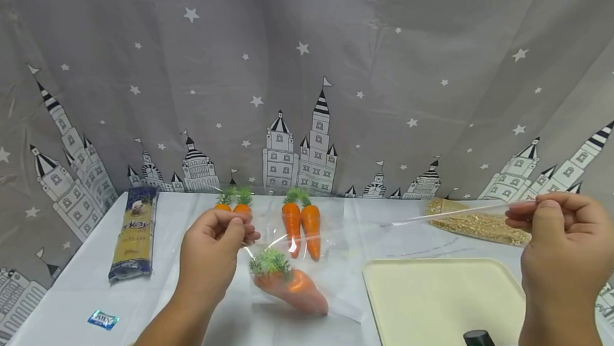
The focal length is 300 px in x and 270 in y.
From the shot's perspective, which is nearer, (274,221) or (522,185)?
(274,221)

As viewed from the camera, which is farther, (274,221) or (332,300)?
(274,221)

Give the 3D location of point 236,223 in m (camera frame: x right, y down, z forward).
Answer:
(-0.088, 0.070, 0.372)

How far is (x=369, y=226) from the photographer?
2.325 ft

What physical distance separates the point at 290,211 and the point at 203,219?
1.109 feet

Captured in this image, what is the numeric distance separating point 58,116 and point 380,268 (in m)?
0.703

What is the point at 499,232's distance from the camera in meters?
0.683

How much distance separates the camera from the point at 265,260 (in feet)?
1.345

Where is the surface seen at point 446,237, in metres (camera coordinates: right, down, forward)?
(0.321, 0.166, 0.704)

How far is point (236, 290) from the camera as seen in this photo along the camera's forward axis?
1.767 feet

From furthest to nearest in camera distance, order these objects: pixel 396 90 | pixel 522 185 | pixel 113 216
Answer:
pixel 522 185 > pixel 113 216 > pixel 396 90

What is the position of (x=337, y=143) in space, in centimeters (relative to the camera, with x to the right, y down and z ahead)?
(6.7, -7.3, 68.1)

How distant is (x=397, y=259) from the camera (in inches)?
25.26

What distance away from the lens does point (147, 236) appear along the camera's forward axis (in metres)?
0.602

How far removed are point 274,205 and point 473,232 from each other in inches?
18.12

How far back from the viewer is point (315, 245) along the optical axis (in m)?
0.639

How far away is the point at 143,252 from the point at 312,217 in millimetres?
360

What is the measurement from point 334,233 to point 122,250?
43.2cm

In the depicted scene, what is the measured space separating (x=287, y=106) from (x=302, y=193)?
24.0 centimetres

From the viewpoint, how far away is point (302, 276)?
0.435 meters

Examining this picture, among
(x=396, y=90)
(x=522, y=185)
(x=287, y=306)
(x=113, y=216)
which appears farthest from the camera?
(x=522, y=185)

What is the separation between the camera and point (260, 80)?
0.639m
